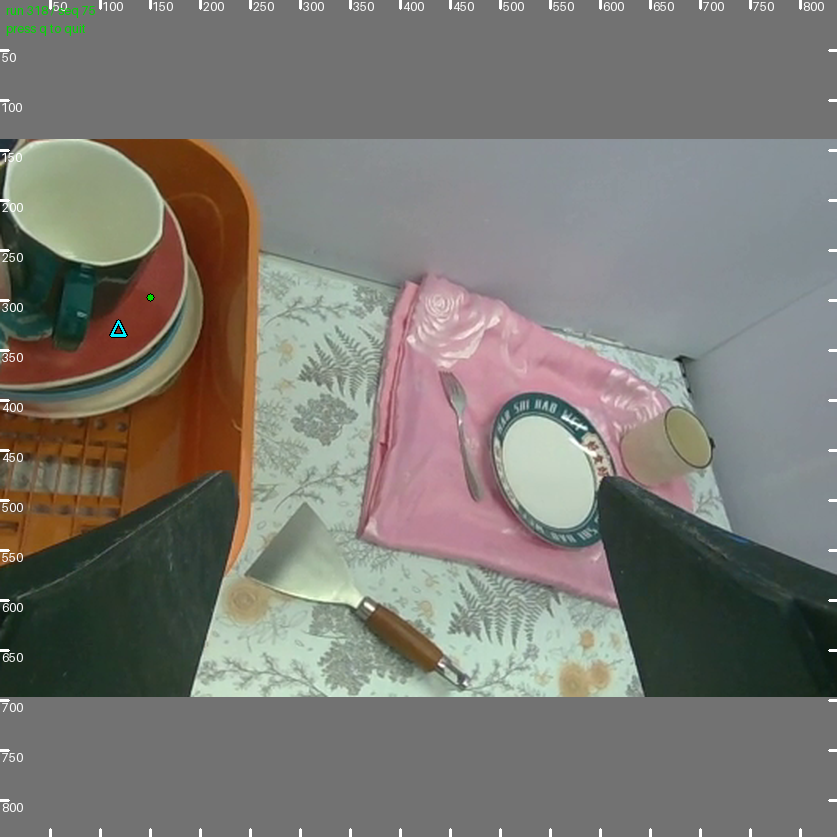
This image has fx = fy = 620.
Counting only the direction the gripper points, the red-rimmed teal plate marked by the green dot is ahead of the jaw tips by 27.4 centimetres.
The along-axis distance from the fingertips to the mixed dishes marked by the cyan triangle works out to 24.3 centimetres.
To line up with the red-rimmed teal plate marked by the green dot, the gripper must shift left.
